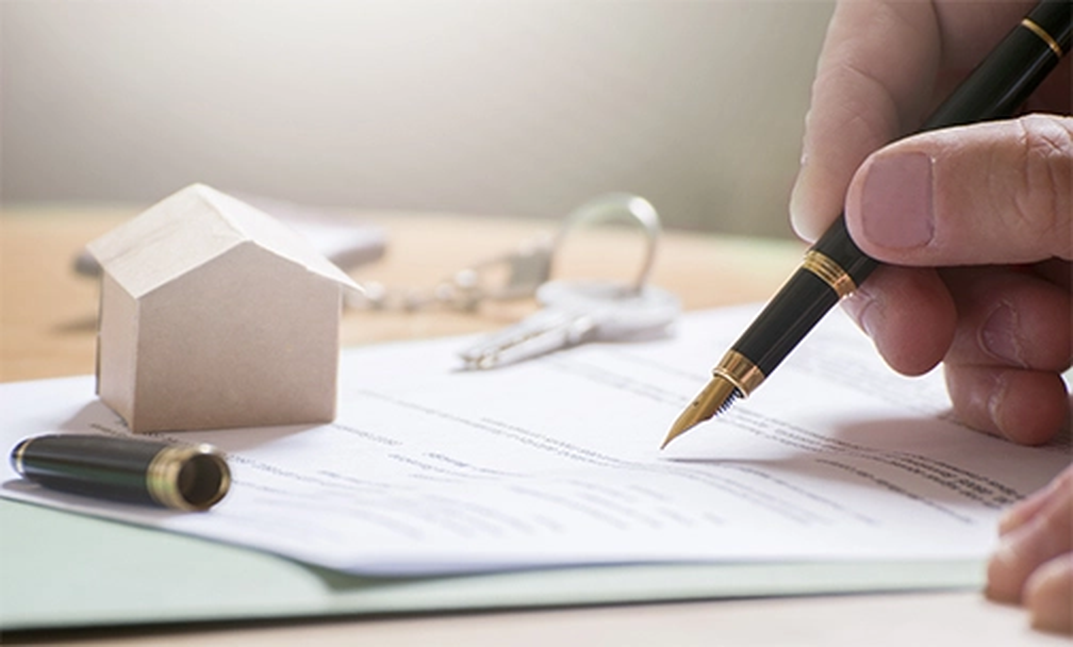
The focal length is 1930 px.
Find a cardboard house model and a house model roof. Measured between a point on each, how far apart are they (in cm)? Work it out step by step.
Cardboard house model: pixel (216, 318), depth ~ 44.9 cm
House model roof: pixel (199, 241), depth ~ 45.6 cm
Gap in the image plane ~ 1.9 cm
Depth gap = 45.6 - 44.9 = 0.7 cm
Distance = sqrt(gap in the image plane**2 + depth gap**2) = sqrt(1.9**2 + 0.7**2) = 2.0 cm
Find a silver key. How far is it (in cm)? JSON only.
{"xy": [578, 320], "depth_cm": 56.4}
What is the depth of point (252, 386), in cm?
45.7
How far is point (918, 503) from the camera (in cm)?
40.6
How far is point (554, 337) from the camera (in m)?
0.550
